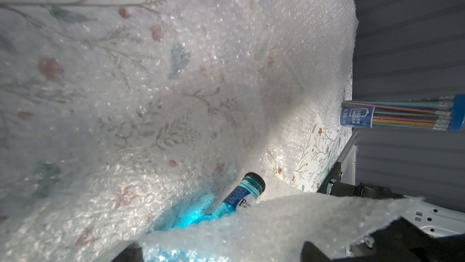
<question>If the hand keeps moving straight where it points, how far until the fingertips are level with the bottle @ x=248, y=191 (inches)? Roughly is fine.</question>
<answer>Approximately 4 in.</answer>
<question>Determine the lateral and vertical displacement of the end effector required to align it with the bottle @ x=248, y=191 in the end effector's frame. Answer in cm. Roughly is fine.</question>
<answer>Move the gripper 3 cm to the right and 4 cm down.</answer>
